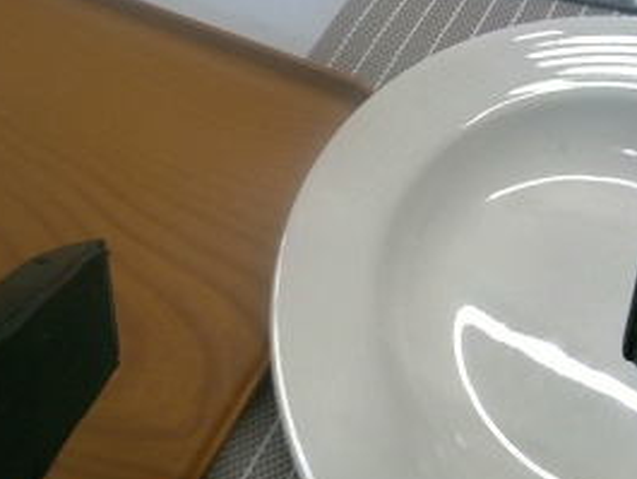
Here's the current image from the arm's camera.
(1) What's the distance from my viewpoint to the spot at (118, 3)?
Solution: I'd estimate 26.5 cm.
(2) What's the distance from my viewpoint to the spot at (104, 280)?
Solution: I'd estimate 8.6 cm.
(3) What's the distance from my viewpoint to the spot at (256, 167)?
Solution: I'd estimate 21.7 cm.
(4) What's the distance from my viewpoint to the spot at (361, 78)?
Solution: I'd estimate 23.5 cm.
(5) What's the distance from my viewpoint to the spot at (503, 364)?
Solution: I'd estimate 16.9 cm.
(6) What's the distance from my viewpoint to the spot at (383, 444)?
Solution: I'd estimate 14.4 cm.
